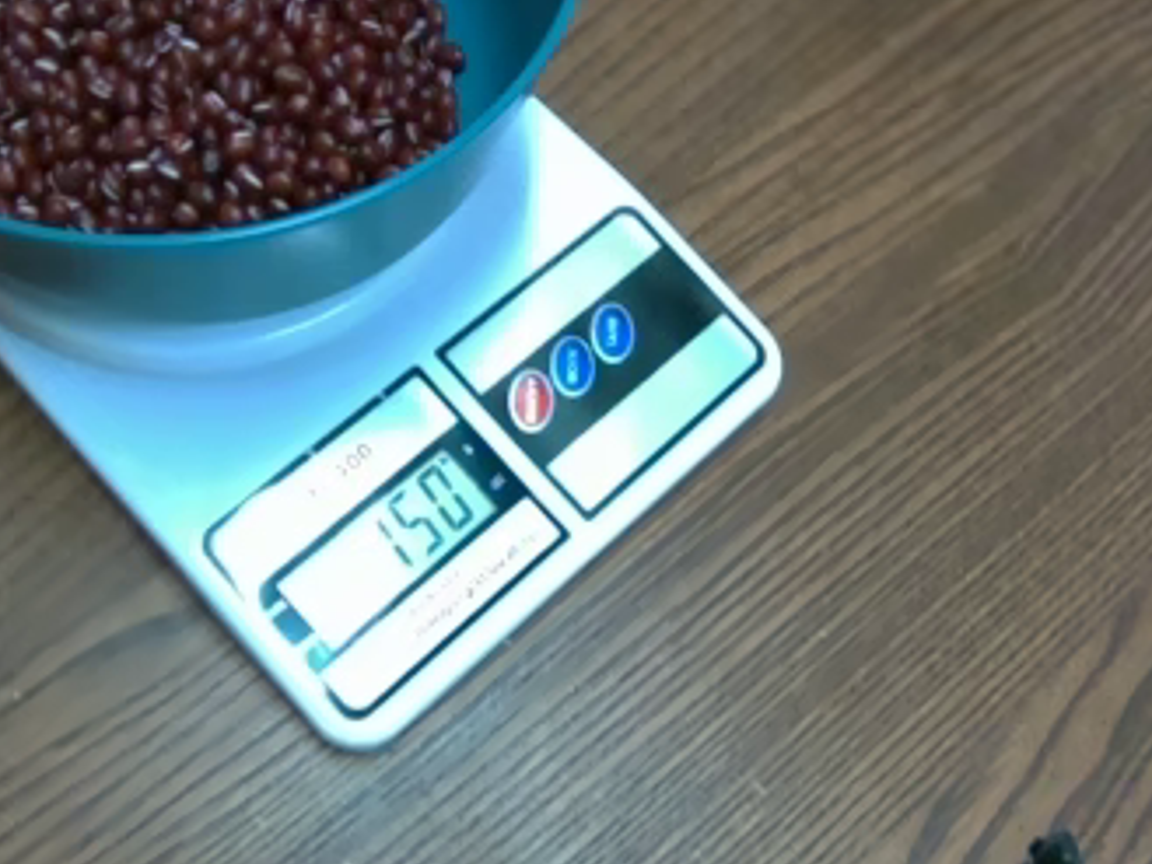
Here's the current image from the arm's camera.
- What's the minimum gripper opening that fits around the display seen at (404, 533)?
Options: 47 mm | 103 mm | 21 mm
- 21 mm
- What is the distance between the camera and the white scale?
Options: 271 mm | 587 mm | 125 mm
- 271 mm
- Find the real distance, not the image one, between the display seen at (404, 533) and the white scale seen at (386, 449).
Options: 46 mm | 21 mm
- 21 mm
